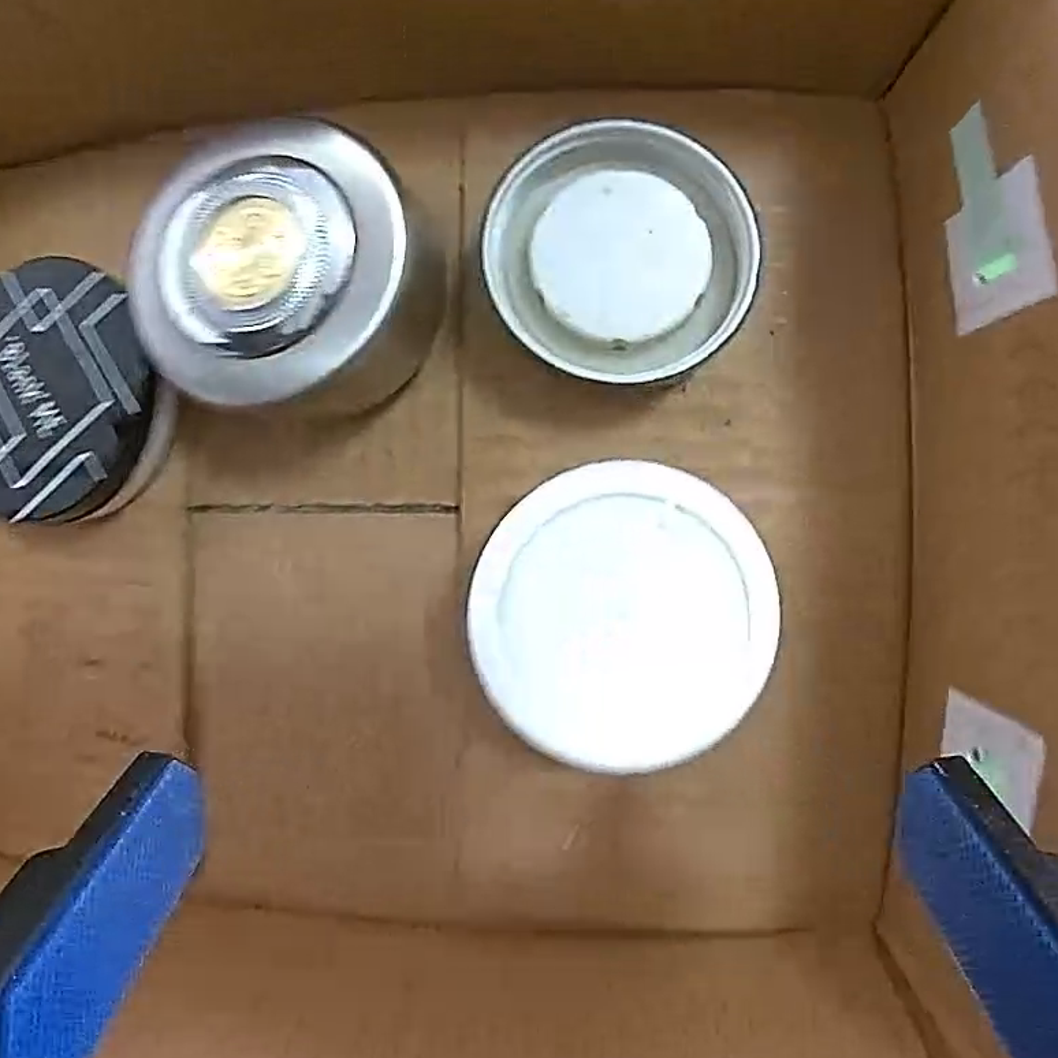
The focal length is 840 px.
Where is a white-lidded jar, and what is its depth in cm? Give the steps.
Location: (625, 618)
Endpoints: (611, 774), (635, 461)
Apparent size = sqrt((635 - 611)**2 + (774 - 461)**2) = 314 px
Real size ~ 6.6 cm
Depth = focal length * real size / apparent size = 840 * 6.6 / 314 = 17.7 cm
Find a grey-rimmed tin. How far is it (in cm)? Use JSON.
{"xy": [621, 252], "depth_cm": 18.3}
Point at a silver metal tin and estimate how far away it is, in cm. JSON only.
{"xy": [280, 267], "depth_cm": 16.4}
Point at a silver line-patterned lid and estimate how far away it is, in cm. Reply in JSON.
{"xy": [44, 392], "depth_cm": 19.2}
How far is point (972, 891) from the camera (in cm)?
8.2
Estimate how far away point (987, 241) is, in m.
0.157
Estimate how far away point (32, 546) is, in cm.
22.5
